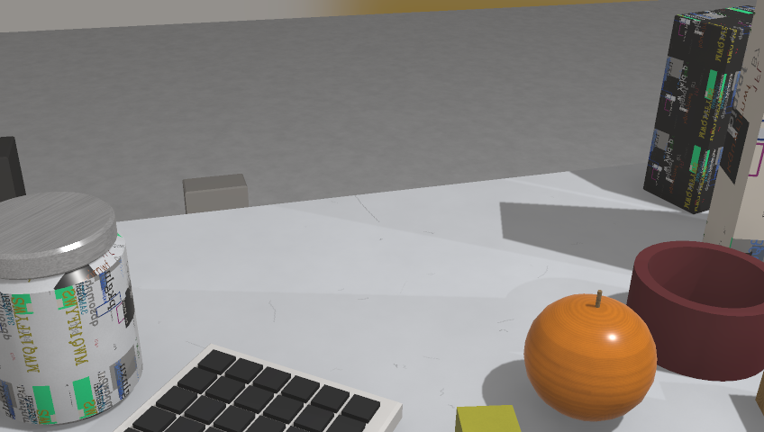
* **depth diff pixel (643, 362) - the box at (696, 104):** -9.6 in
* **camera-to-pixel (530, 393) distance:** 18.7 in
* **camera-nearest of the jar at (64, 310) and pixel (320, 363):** the jar at (64, 310)
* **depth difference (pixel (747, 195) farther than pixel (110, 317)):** 4.5 in
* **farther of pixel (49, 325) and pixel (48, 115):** pixel (48, 115)
